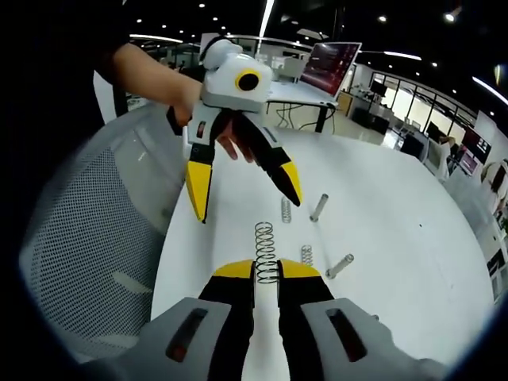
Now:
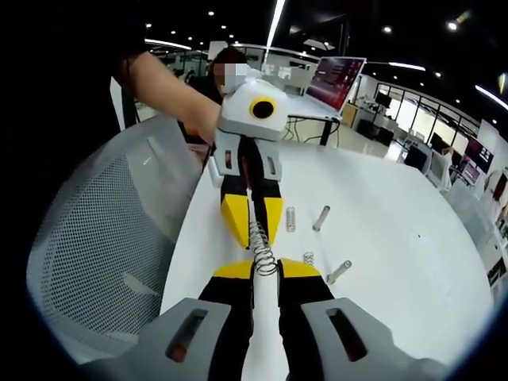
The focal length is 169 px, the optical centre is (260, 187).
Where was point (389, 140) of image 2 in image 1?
[385, 128]
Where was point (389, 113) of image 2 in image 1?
[384, 102]
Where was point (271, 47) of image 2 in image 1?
[263, 37]
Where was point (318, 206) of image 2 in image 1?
[316, 195]
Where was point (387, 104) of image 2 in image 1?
[383, 93]
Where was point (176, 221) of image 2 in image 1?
[167, 215]
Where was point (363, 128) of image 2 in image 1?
[359, 116]
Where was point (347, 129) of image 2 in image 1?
[342, 118]
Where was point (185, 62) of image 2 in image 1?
[177, 55]
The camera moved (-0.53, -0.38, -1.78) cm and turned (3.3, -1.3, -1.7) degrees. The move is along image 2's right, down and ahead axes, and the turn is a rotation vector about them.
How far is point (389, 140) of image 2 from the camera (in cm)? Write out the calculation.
In image 1: (385, 128)
Lens distortion: too large to triangulate
Depth ≈ 385.1 cm
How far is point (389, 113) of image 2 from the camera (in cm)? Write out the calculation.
In image 1: (384, 102)
Lens distortion: too large to triangulate
Depth ≈ 400.0 cm
